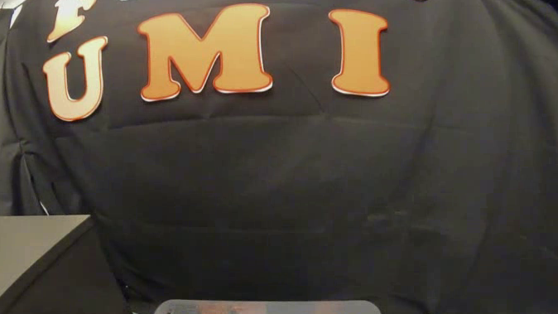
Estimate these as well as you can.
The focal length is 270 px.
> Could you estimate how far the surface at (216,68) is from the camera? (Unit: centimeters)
About 73.6 cm.
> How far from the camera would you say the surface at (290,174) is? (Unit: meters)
That's 0.808 m.
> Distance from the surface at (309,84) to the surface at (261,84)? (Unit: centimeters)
They're about 13.1 cm apart.
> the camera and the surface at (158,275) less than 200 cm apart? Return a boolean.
true
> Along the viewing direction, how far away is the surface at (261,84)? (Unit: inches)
About 29.4 in from the camera.
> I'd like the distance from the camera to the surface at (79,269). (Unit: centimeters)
Looks like 23.9 cm.
